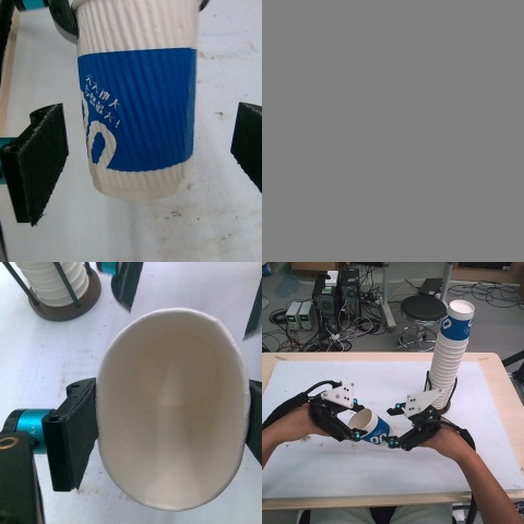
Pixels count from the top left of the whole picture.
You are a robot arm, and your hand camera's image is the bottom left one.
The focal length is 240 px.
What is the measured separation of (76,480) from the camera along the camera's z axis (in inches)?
3.13

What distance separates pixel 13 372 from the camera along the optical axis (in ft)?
1.055

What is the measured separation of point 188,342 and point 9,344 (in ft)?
1.004

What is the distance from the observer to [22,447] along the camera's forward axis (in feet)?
0.221

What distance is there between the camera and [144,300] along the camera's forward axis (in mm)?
339

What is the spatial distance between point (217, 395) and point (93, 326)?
0.844ft

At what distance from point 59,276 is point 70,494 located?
10.09 inches

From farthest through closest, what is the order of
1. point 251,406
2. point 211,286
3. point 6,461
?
1. point 211,286
2. point 251,406
3. point 6,461

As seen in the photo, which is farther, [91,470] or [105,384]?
[91,470]

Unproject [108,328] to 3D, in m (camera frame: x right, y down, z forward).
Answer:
(-0.030, -0.089, 0.328)

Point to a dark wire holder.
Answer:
[60,313]

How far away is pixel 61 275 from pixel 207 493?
29.2 cm

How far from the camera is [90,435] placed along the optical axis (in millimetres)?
91

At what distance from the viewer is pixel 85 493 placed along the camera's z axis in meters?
0.244

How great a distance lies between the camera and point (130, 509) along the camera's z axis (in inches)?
9.11

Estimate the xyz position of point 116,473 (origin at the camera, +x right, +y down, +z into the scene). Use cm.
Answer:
(-0.6, 3.4, 10.0)

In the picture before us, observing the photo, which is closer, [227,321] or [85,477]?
[85,477]

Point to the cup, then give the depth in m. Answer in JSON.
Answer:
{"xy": [173, 420], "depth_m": 0.129}

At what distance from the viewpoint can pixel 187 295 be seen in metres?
0.331
